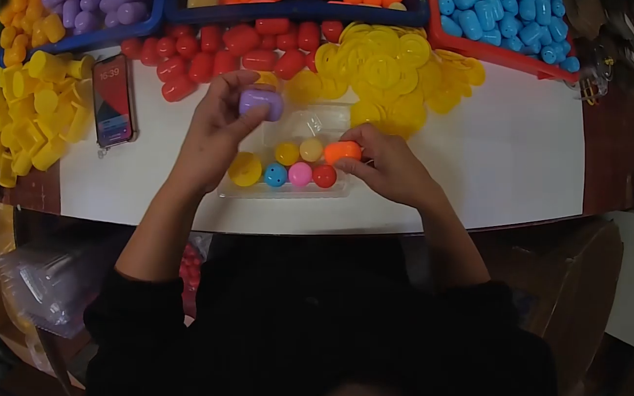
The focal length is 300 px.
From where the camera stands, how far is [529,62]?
0.398 m

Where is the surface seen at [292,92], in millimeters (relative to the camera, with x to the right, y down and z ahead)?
(-35, -150, 411)

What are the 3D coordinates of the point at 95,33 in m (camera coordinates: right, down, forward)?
(-0.331, -0.238, 0.308)

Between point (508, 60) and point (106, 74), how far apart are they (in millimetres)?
669

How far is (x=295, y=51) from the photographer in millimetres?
387

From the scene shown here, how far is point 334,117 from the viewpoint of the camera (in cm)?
42.1

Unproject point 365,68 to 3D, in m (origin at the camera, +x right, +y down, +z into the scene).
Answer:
(0.068, -0.173, 0.377)

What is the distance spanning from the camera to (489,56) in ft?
1.270

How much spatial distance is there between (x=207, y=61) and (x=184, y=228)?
242 mm

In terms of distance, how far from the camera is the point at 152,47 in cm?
34.6

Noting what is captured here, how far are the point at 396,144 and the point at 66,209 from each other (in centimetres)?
53.6

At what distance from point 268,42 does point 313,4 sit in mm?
90

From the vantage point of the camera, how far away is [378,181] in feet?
1.079

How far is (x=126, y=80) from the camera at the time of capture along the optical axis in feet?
1.213

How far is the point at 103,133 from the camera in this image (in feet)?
1.215

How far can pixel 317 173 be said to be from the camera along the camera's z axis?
1.261 feet
